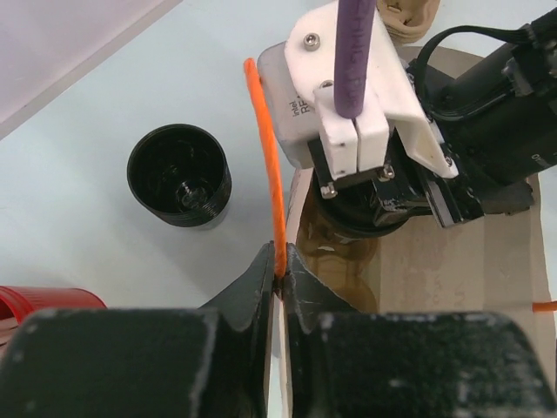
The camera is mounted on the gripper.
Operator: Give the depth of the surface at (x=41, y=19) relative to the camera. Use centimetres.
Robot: About 40.9 centimetres from the camera.
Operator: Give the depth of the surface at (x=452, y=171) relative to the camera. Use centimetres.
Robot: Roughly 14.8 centimetres.
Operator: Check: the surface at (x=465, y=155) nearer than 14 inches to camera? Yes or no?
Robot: yes
